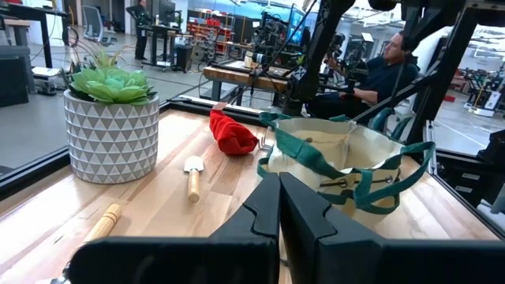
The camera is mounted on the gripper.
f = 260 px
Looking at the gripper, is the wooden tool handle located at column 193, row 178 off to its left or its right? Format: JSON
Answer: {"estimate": "left"}
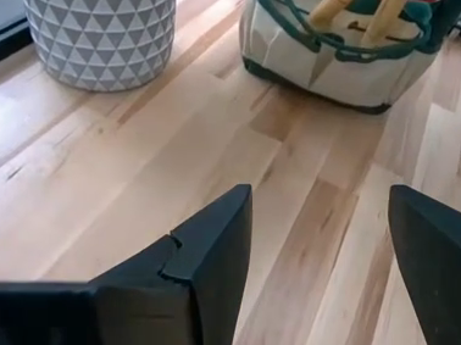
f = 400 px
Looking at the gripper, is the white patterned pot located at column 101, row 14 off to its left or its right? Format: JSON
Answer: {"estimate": "left"}
